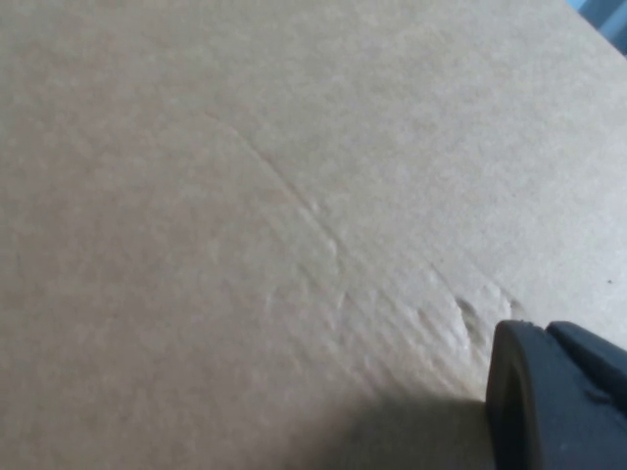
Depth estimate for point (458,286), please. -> Approximately 0.163m.
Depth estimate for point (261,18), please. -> Approximately 0.193m.
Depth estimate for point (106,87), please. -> Approximately 0.158m.
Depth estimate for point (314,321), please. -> Approximately 0.143m.
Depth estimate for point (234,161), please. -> Approximately 0.160m.
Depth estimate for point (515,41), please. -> Approximately 0.236m.
